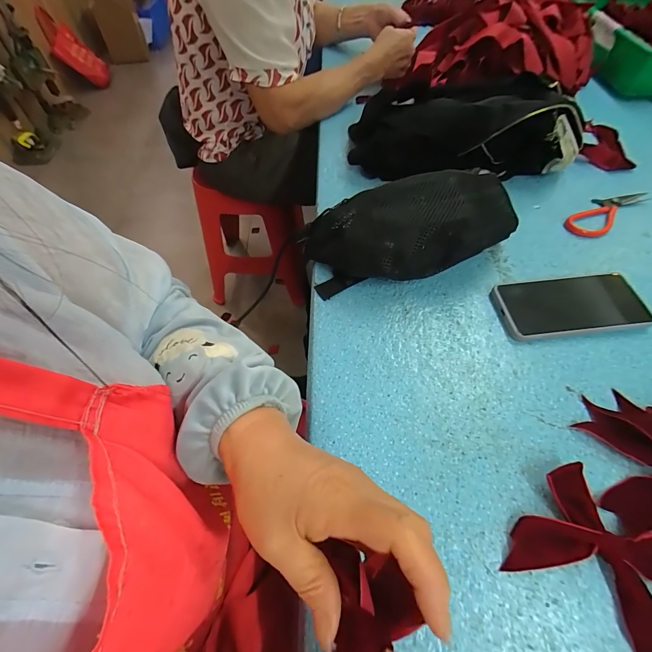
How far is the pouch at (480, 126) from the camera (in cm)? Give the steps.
Edges: (348, 138), (584, 122)
Physical size ~ 37.2 cm
Size in pixels = sqrt((584 - 348)**2 + (138 - 122)**2) = 237 px
Focal length ~ 330 px
Distance = focal length * physical size / size in pixels = 330 * 37.2 / 237 = 51.8 cm
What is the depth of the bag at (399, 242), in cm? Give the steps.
Edges: (306, 258), (510, 200)
Physical size ~ 26.1 cm
Size in pixels = sqrt((510 - 306)**2 + (258 - 200)**2) = 212 px
Distance = focal length * physical size / size in pixels = 330 * 26.1 / 212 = 40.6 cm
